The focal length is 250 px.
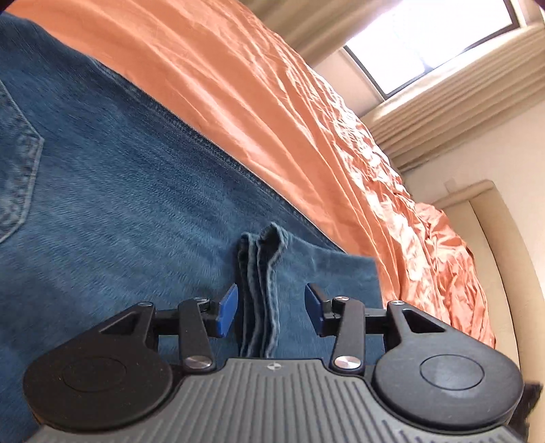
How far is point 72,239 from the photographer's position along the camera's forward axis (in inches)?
4.61

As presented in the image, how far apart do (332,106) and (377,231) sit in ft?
1.579

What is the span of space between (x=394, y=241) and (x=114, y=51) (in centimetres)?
63.0

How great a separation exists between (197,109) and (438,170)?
2165 mm

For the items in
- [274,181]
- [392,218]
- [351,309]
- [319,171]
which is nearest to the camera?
[351,309]

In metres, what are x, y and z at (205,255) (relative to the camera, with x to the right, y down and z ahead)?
(-0.052, 0.020, 0.195)

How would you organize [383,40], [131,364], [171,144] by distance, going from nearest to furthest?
[131,364]
[171,144]
[383,40]

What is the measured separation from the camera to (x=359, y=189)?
1.752 feet

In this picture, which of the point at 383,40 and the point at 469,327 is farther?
the point at 383,40

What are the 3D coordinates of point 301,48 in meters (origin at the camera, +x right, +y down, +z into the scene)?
(0.165, -1.059, 1.217)

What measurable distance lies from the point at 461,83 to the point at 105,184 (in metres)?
1.992

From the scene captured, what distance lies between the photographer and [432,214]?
1.245 metres

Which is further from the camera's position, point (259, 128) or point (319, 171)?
point (319, 171)

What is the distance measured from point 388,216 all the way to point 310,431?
2.224ft

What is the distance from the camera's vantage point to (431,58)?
128.5 centimetres

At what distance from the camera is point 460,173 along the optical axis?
5.260 feet

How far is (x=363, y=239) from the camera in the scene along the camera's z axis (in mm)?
430

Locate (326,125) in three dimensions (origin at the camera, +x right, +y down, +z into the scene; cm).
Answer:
(13.6, -26.6, 60.6)

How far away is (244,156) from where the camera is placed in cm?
27.6

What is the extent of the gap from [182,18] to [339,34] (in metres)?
1.246

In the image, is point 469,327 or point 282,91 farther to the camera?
point 469,327

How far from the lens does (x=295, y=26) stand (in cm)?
110.6

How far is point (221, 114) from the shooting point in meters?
0.271
